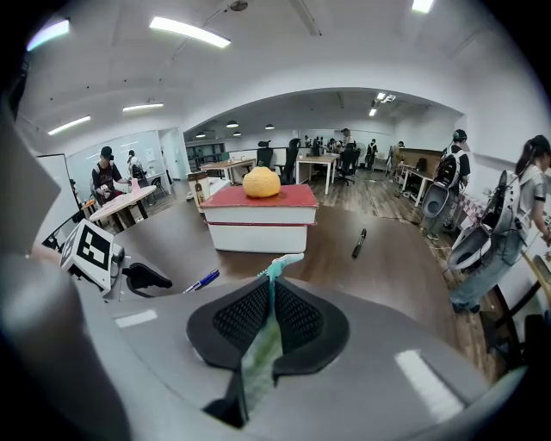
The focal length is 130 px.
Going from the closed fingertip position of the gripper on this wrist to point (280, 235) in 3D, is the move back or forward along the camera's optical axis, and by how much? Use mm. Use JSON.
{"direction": "forward", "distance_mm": 203}

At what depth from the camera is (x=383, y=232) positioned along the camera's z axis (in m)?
0.38

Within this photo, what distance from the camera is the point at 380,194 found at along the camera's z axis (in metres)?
2.88

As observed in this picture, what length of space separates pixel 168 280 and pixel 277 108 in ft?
20.11

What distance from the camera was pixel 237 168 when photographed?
319.9cm

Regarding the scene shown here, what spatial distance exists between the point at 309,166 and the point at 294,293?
12.761 ft

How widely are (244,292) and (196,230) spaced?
0.46 meters

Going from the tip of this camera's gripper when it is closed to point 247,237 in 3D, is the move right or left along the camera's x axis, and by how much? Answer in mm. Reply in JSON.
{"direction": "left", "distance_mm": 61}

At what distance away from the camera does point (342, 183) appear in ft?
12.18

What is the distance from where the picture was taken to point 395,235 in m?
0.35

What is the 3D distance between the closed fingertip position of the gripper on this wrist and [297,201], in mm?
203

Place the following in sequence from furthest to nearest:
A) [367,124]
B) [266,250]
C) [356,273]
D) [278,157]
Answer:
1. [367,124]
2. [278,157]
3. [266,250]
4. [356,273]

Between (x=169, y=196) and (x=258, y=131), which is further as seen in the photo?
(x=258, y=131)

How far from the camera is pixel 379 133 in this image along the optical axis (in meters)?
4.07

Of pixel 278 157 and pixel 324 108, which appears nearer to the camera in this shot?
pixel 278 157

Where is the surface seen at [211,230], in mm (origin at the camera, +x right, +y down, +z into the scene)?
(-168, 38, 324)

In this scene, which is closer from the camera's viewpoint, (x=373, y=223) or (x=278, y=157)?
(x=373, y=223)

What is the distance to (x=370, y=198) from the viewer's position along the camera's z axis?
265.2 centimetres

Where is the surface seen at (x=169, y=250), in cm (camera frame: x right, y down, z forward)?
(-34.5, 11.1, 35.0)

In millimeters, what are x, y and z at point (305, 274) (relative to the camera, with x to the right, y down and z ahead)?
(68, 130, 272)

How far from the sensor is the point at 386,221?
43.0 centimetres

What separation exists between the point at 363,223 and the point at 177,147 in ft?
21.16

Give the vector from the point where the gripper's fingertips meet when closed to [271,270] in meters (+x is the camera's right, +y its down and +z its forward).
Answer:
(0.004, 0.004, 0.022)

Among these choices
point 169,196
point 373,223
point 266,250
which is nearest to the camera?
point 266,250

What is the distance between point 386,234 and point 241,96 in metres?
3.92

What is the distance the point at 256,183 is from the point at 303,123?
5.94 meters

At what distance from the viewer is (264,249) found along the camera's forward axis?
1.093 feet
